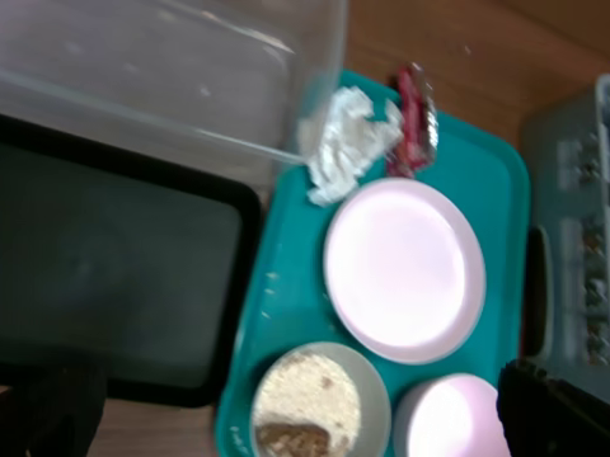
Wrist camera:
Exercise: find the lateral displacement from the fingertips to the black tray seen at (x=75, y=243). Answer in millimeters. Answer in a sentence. The lateral move that lines the hand up with the black tray seen at (x=75, y=243) is 187 mm left.
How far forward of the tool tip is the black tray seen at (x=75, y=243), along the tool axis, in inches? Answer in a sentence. Moving straight along its axis, the tool tip reaches the level of the black tray seen at (x=75, y=243) after 8.9 in.
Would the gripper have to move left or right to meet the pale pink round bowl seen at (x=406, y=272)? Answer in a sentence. For alignment with the pale pink round bowl seen at (x=406, y=272), the direction of travel is right.
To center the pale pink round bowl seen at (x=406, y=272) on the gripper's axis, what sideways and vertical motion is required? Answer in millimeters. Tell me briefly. Shift 107 mm right and 159 mm down.
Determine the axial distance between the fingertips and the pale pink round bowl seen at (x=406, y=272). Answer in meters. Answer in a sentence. To be level with the pale pink round bowl seen at (x=406, y=272), the gripper must still advance 0.300 m.
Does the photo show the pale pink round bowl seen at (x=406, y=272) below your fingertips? No.
